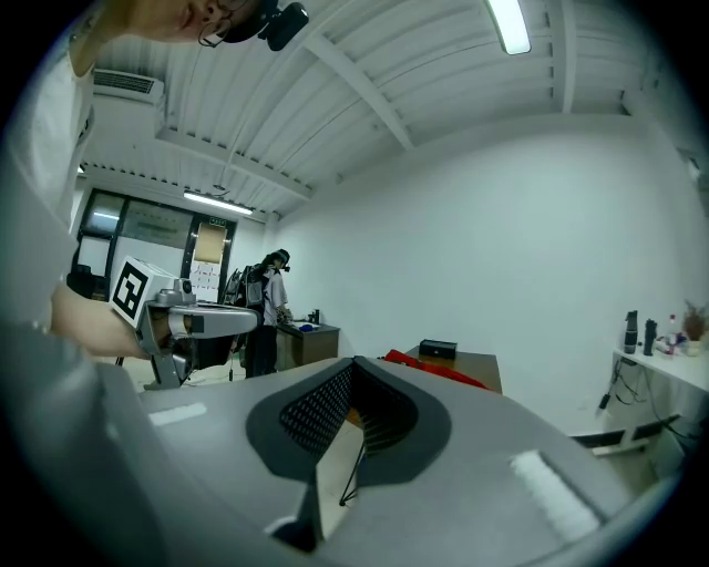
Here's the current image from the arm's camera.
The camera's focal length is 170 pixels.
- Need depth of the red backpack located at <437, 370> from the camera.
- 54.1 centimetres.
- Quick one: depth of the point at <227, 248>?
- About 320.6 centimetres from the camera.
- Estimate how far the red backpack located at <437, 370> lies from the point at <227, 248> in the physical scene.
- Roughly 428.0 centimetres.
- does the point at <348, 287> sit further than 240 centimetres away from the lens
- No.
